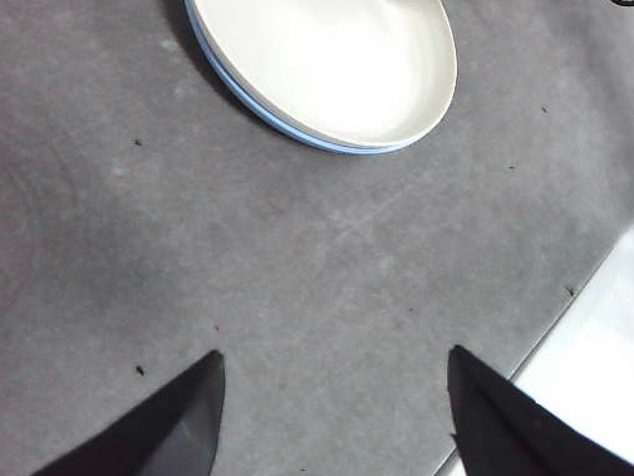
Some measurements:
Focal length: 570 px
(1) please estimate depth for the surface at x=465, y=309
Solution: 0.388 m
(2) Is the surface at x=490, y=442 or the surface at x=565, y=367 the nearer one?
Solution: the surface at x=490, y=442
(3) Check whether the distance from the camera to the surface at x=206, y=83 exceeds 0.2 m. Yes or no?
Solution: yes
(4) what's the real distance the surface at x=490, y=442 to the surface at x=465, y=309
Solution: 0.303 m
(5) What's the distance from my viewpoint to the surface at x=68, y=447?
Solution: 0.263 m
